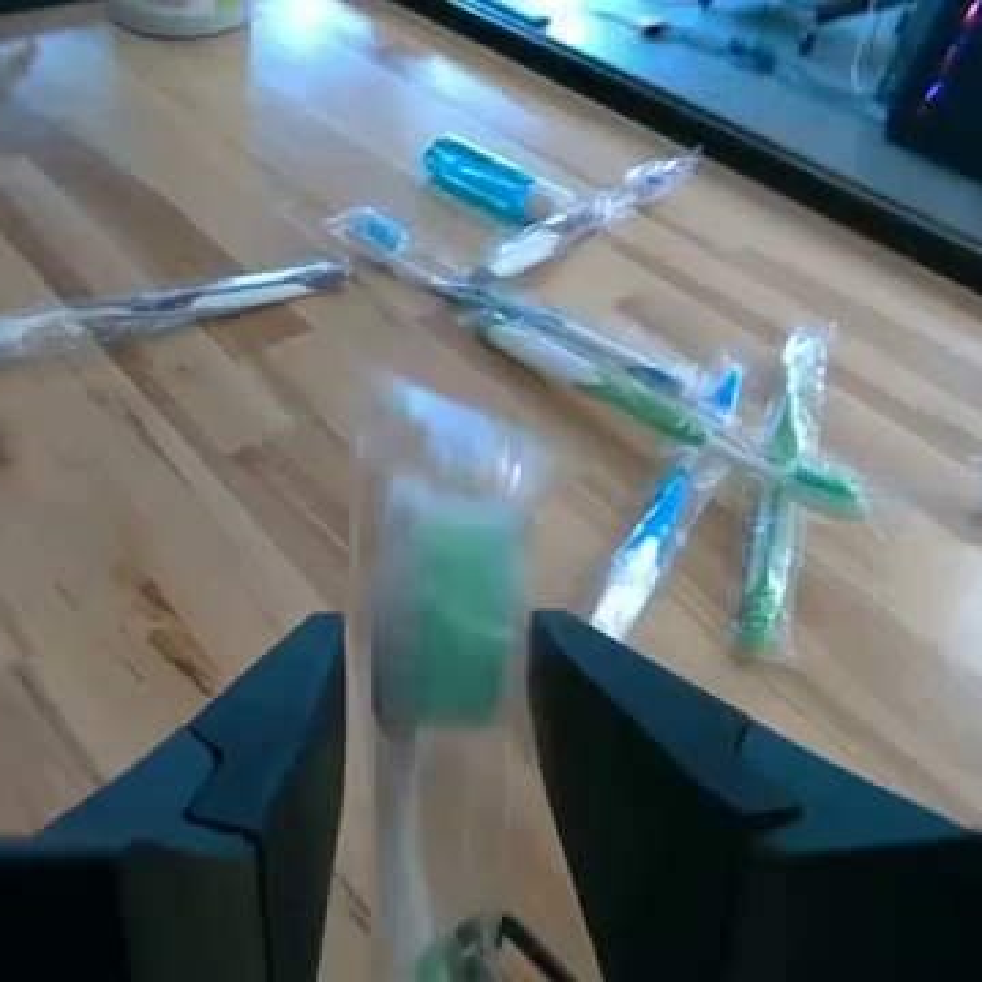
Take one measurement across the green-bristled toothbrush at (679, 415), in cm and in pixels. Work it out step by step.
Actual size ≈ 18.9 cm
Edge pixels: (473, 314), (867, 508)
Size in pixels = √((867 - 473)² + (508 - 314)²) = 439 px
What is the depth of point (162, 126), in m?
0.55
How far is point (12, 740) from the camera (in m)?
0.26
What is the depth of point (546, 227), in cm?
46.5
